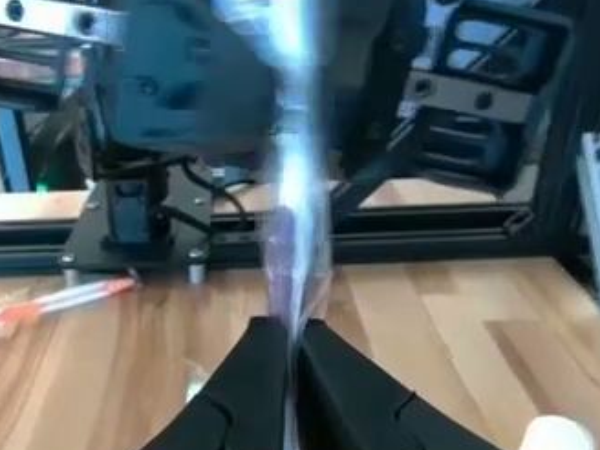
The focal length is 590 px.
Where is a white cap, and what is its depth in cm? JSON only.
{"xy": [557, 449], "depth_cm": 30.0}
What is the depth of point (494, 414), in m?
0.358
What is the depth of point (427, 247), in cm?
51.4
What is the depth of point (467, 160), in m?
0.193
